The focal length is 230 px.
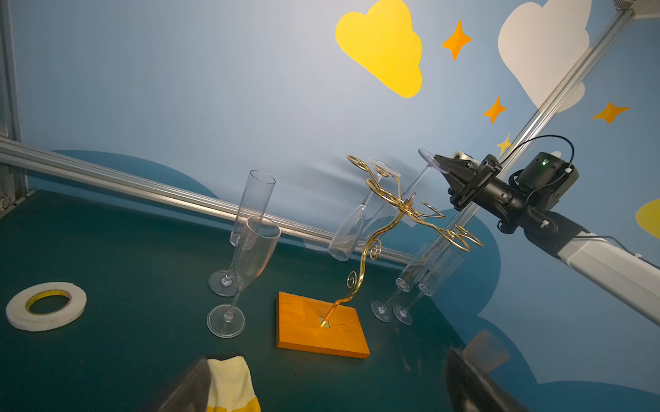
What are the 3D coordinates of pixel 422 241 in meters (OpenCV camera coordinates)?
(0.379, 0.142, 0.956)

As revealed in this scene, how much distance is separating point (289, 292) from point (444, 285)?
0.656 meters

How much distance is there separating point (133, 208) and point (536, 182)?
2.622 ft

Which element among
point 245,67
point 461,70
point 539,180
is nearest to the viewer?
point 539,180

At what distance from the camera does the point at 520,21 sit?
600 millimetres

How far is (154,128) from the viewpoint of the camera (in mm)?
480

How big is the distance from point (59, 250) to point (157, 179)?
0.211m

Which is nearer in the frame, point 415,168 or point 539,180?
point 539,180

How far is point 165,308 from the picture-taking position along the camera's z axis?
0.370m

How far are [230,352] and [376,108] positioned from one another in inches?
22.78

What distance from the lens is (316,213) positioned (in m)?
0.712

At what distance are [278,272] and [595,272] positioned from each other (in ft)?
1.873

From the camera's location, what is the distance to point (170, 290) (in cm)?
39.7

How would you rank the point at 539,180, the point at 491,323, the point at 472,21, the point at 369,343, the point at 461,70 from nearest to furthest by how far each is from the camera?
the point at 539,180, the point at 369,343, the point at 472,21, the point at 461,70, the point at 491,323

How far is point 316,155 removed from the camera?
620 mm

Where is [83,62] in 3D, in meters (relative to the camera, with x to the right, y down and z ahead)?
(-0.407, -0.223, 0.401)

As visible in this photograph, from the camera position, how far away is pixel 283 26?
46.4 cm

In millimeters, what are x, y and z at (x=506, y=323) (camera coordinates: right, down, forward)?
(540, 337, 699)

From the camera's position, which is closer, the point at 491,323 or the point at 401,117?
the point at 401,117

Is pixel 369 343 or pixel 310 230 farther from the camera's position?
pixel 310 230

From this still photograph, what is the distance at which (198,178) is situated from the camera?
1.831ft

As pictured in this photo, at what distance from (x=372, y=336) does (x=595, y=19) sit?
0.949 metres

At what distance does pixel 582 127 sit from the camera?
68.5 centimetres
